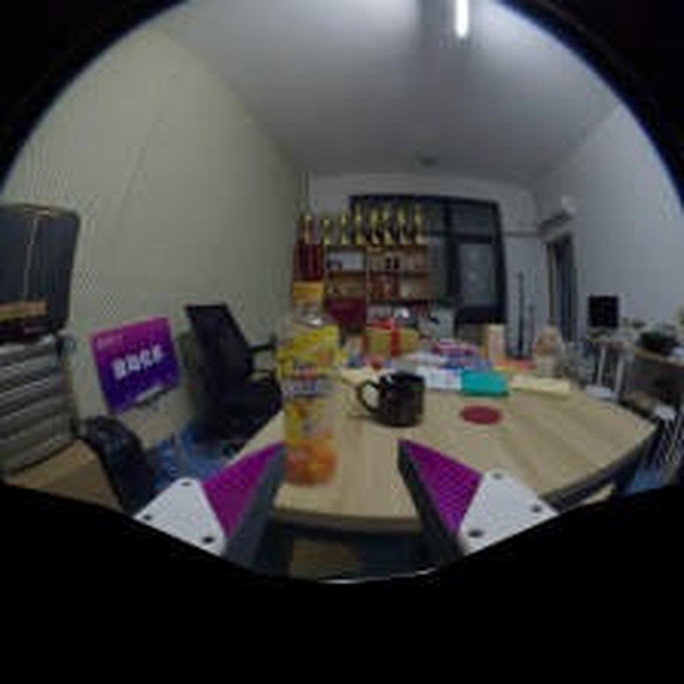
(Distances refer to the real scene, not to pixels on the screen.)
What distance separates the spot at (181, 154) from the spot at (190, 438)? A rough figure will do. 198 centimeters
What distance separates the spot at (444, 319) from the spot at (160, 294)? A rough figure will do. 327 centimeters
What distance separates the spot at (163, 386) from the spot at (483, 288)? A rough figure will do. 392 centimeters
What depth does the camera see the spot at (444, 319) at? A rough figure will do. Depth: 345 centimeters.
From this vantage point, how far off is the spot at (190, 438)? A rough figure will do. 158 centimeters.
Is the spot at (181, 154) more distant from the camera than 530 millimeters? yes
